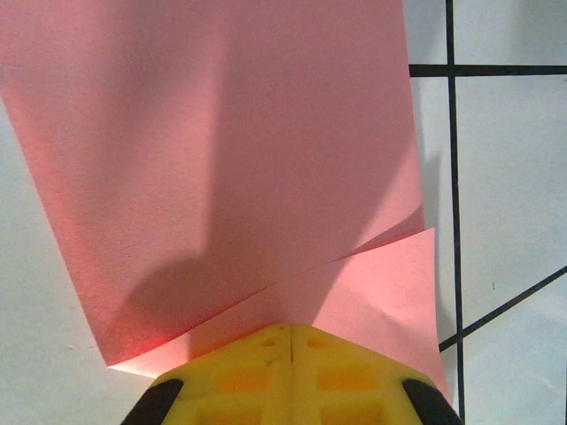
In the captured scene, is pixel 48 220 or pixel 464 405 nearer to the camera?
pixel 48 220

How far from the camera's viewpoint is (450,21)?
0.381 feet

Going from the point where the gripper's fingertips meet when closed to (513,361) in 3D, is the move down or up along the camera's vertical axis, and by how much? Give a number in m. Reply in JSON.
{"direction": "down", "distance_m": 0.035}

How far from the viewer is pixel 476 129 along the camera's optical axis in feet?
0.426

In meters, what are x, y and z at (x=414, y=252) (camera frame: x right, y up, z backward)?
(0.044, -0.013, -0.117)

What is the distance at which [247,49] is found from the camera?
8.1 centimetres

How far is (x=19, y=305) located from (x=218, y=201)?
4.3 cm

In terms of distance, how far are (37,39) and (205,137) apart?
3.4 centimetres

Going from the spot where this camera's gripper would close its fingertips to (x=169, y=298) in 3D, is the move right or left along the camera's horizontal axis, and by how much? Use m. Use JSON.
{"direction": "left", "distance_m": 0.026}

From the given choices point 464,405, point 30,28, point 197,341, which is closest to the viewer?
point 30,28

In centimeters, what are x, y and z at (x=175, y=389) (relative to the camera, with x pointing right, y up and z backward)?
(-1.9, -3.1, -6.2)

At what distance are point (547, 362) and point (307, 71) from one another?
7.83 inches

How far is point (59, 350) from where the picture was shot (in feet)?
0.222

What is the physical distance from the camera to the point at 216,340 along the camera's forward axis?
0.277ft

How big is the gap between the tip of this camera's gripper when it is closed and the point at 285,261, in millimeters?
22

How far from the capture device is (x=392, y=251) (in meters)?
0.113

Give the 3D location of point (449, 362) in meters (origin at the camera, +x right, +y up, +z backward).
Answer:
(0.066, -0.058, -0.136)

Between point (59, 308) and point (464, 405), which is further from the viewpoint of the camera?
point (464, 405)

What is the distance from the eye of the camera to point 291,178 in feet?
0.298

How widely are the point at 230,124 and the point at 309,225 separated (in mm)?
34

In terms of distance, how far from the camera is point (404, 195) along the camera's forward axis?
113mm

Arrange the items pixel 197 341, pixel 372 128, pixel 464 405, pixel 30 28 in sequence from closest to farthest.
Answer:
1. pixel 30 28
2. pixel 197 341
3. pixel 372 128
4. pixel 464 405

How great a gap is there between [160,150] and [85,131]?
0.047ft

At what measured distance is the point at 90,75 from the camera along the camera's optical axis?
6.6 centimetres

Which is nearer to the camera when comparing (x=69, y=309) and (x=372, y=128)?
(x=69, y=309)

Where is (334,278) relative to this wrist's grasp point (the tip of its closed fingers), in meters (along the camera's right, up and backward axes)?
(0.014, 0.016, -0.008)

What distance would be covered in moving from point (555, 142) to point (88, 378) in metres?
0.203
